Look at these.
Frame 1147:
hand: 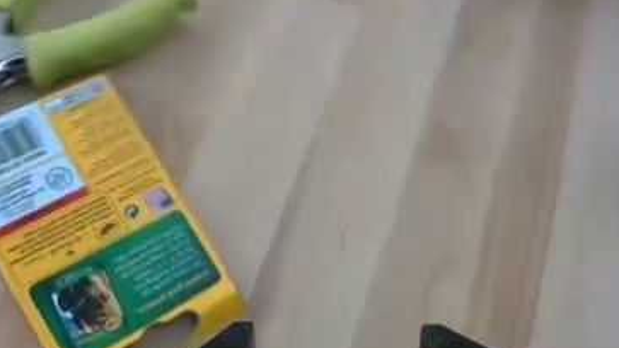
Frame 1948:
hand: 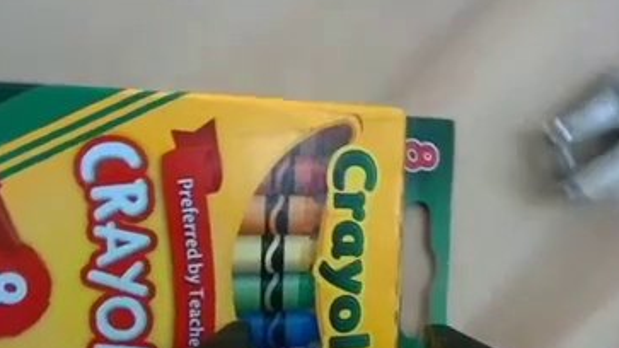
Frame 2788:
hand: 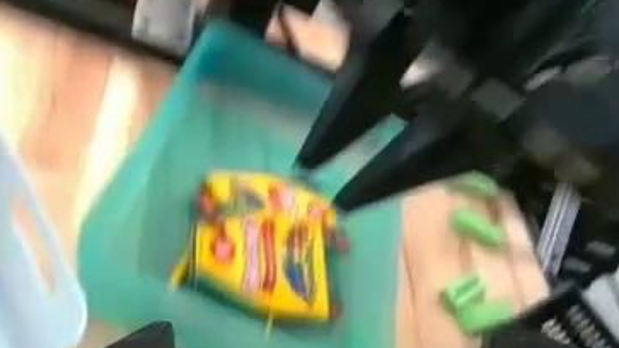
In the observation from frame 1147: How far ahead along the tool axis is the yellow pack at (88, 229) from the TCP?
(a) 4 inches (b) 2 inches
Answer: (a) 4 inches
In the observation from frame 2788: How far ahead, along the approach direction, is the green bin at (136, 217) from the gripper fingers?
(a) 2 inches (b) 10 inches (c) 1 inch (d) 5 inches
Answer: (b) 10 inches
